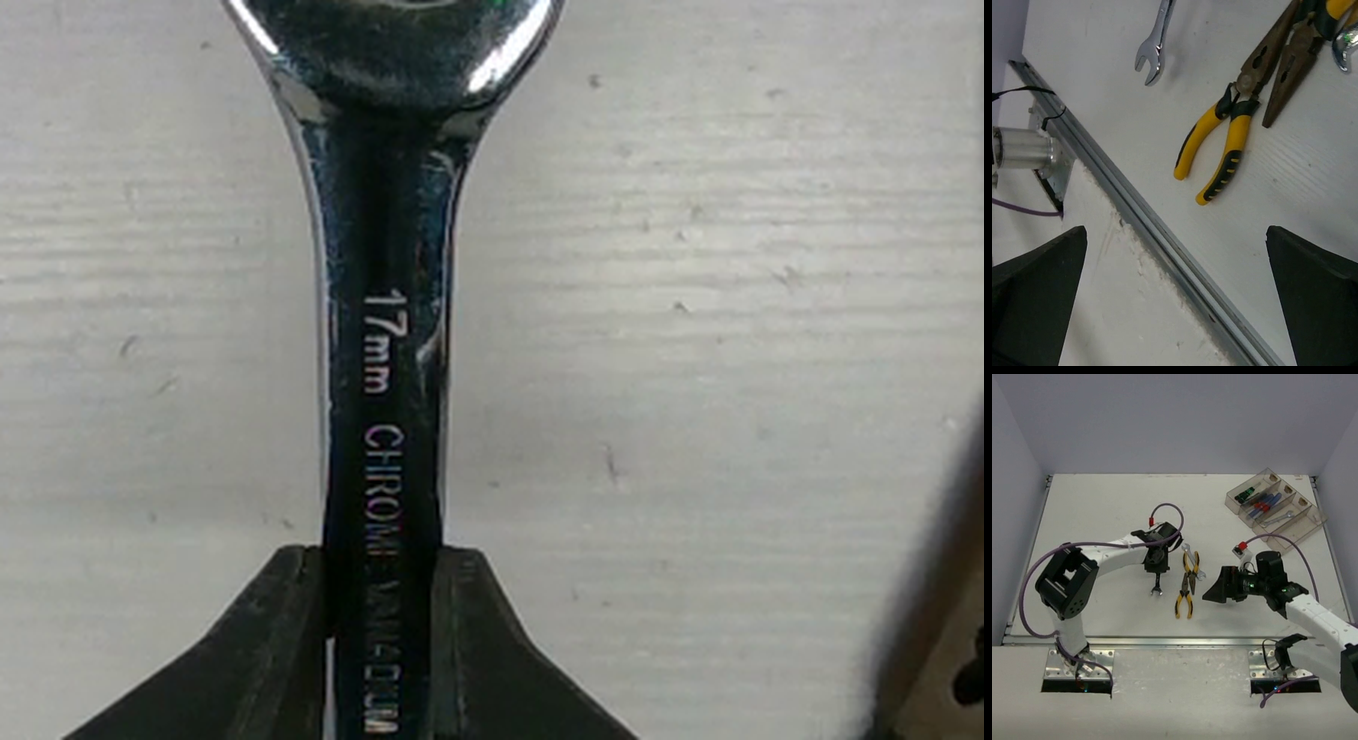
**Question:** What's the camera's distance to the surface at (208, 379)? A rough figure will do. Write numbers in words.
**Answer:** Seventeen centimetres

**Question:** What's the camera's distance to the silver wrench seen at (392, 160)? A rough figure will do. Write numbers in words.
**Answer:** Twelve centimetres

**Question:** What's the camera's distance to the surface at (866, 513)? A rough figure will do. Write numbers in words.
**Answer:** Eighteen centimetres

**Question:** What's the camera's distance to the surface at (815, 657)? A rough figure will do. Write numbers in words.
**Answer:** Nineteen centimetres

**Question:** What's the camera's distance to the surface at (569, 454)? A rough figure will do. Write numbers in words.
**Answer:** Eighteen centimetres

